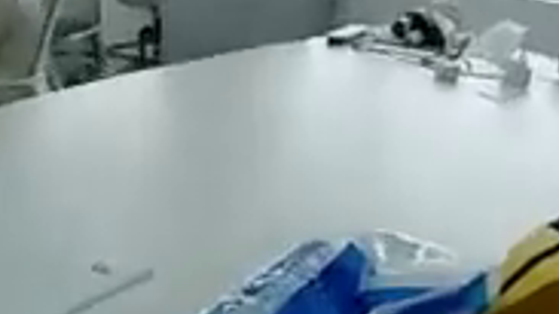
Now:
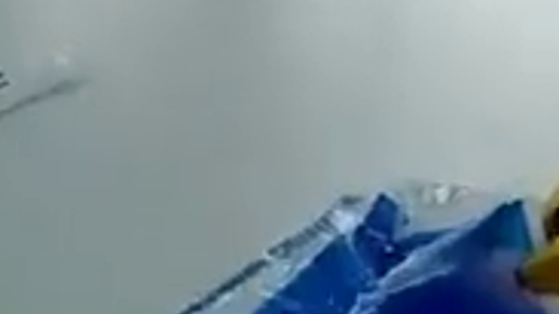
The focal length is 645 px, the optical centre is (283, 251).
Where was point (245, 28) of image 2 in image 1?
[239, 233]
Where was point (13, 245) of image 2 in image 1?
out of view
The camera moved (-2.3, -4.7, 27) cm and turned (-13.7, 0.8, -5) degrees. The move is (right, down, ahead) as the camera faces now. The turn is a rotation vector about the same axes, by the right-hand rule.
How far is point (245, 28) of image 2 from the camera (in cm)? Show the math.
Match in image 1: (239, 233)
Lens distortion: too large to triangulate
Depth ≈ 35.2 cm
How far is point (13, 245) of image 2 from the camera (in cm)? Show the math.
Match in image 1: out of view, so can't triangulate
Depth ≈ 20.4 cm
